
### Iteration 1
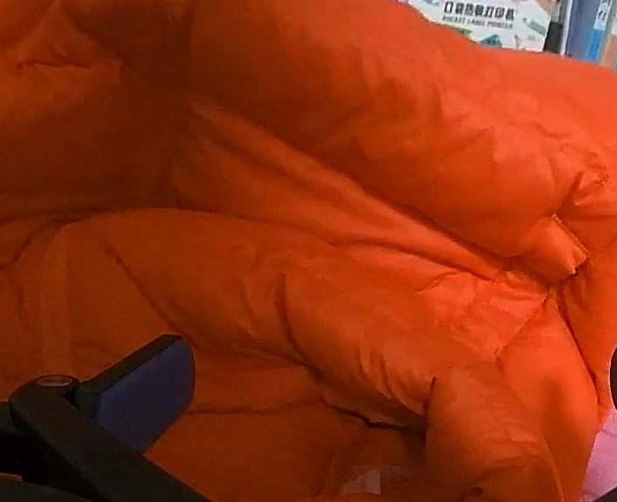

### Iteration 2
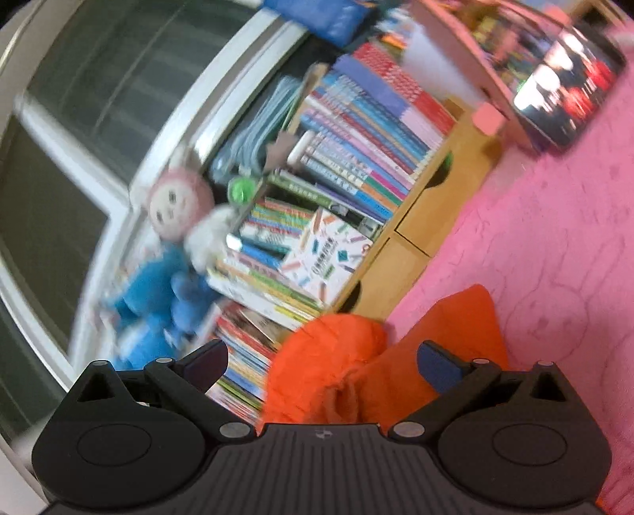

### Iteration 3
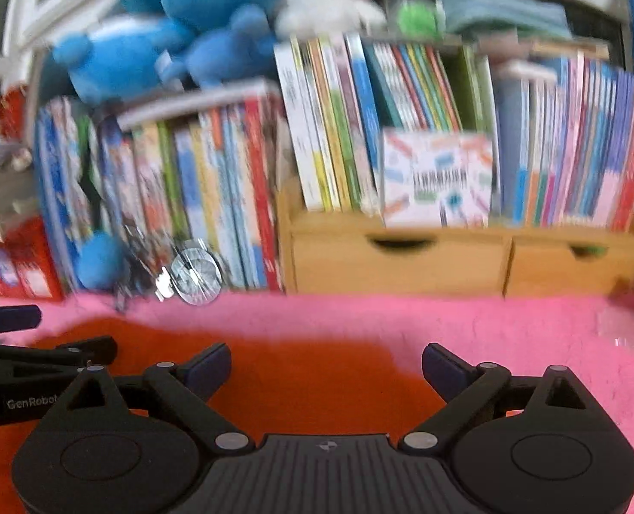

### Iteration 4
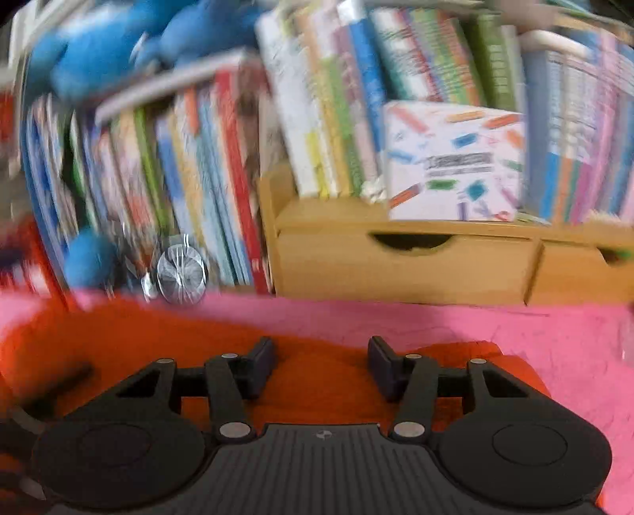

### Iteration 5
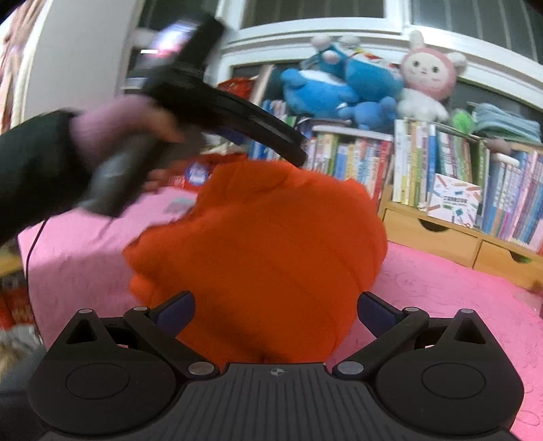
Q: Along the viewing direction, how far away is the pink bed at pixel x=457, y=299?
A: 33 cm.
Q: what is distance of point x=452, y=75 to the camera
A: 43 cm.
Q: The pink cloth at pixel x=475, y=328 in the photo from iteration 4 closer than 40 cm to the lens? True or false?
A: True.
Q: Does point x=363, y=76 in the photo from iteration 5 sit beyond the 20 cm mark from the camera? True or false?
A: True.
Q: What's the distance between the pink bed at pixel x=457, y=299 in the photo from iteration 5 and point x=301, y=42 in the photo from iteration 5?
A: 85 cm.
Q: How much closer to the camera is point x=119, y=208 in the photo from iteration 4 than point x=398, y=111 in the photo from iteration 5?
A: 23 cm.
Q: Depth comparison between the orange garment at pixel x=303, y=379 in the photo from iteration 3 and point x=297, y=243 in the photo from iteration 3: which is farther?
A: Point x=297, y=243 in the photo from iteration 3.
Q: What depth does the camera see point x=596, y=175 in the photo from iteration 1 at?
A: 17 cm.
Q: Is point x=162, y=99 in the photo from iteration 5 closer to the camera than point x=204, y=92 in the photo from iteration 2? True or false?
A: True.
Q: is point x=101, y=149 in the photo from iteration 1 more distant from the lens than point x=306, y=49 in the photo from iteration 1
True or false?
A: True.
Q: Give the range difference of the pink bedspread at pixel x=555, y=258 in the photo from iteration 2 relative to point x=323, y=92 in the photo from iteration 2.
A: -25 cm.
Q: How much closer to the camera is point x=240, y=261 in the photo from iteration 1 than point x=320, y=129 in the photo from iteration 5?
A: 38 cm.
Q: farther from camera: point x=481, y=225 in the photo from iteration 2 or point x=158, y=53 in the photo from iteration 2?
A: Point x=158, y=53 in the photo from iteration 2.
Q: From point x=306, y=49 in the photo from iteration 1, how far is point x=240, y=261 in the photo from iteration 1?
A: 6 cm.
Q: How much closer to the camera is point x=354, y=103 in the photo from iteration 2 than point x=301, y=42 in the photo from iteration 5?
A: 25 cm.
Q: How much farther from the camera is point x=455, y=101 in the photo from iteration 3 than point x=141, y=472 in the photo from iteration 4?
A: 28 cm.
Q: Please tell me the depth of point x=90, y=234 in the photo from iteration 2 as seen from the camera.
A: 71 cm.
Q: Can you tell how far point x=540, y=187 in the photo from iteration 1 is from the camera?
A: 18 cm.
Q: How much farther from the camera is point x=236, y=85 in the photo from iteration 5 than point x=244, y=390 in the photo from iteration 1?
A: 43 cm.
